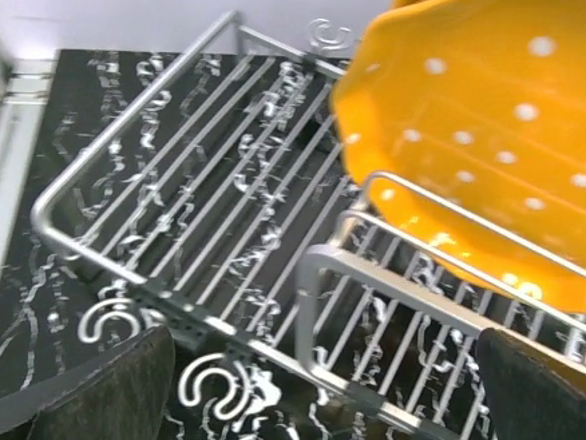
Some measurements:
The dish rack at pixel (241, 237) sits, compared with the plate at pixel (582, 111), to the left in the photo.
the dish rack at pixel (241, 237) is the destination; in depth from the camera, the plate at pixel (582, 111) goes farther
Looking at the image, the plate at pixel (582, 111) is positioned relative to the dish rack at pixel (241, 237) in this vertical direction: up.
